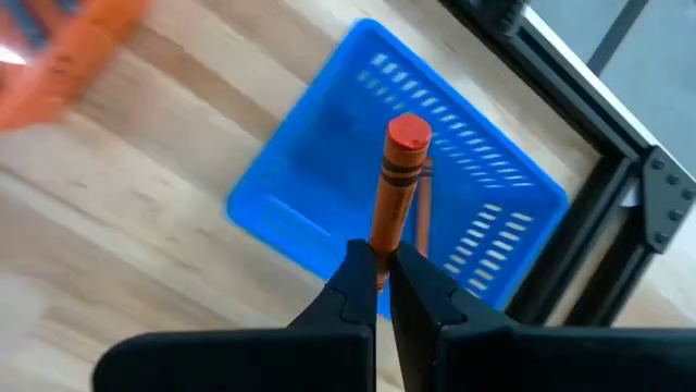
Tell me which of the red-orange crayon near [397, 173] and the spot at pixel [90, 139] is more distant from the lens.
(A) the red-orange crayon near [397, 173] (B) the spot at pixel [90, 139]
(B) the spot at pixel [90, 139]
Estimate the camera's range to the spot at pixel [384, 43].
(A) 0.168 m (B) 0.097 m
(A) 0.168 m
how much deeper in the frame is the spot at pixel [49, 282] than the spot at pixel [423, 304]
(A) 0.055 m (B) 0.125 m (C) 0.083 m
(B) 0.125 m
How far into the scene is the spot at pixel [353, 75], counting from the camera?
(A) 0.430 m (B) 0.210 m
(B) 0.210 m
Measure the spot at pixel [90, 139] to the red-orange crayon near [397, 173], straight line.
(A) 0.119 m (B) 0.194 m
(B) 0.194 m
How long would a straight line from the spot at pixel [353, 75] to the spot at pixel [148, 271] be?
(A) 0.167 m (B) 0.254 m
(A) 0.167 m
